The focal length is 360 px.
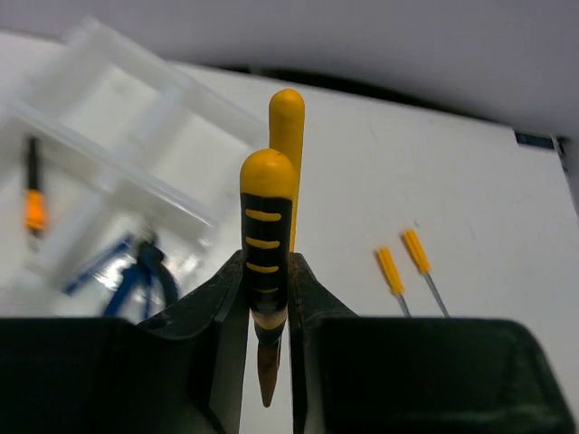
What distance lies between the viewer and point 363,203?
536mm

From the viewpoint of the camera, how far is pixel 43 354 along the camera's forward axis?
33mm

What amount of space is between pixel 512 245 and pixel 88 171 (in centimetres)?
65.3

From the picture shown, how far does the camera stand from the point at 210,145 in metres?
0.487

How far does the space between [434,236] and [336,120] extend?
0.791ft

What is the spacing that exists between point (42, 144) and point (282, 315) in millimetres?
408

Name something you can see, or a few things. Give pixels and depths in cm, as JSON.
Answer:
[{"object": "small orange screwdriver", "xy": [34, 203], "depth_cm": 37.6}]

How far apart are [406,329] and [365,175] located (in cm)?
53.8

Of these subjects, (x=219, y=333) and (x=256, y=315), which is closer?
(x=219, y=333)

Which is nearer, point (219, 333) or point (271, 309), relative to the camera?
point (219, 333)

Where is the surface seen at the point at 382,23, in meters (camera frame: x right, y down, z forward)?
(0.133, -0.264, 0.471)

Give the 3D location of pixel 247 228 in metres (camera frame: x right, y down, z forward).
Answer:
(-0.011, 0.002, 0.106)

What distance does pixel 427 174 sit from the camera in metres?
0.593

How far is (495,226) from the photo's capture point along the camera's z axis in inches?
23.81

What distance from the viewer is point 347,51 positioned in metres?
0.525

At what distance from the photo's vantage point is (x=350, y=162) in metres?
0.552

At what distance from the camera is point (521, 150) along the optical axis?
68.7cm

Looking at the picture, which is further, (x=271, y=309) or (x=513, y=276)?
(x=513, y=276)
